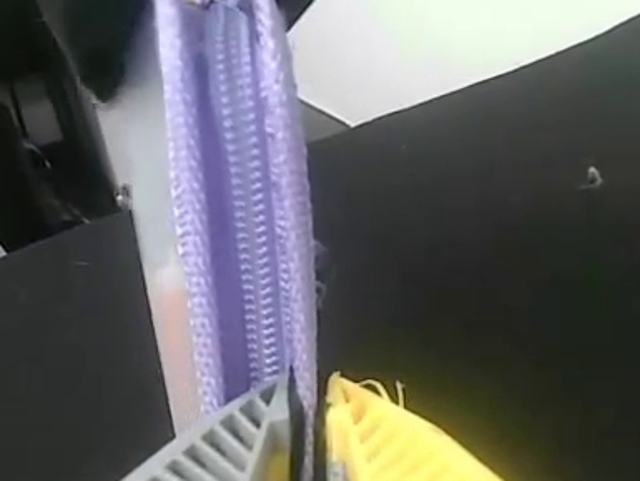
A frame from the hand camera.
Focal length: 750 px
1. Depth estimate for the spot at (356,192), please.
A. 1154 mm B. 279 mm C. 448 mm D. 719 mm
C
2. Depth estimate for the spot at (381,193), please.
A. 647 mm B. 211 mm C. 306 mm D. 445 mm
D
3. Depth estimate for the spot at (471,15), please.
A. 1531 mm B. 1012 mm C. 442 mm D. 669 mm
B
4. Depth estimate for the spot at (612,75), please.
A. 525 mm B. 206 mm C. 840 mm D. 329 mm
A
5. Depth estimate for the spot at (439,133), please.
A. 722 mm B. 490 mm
B
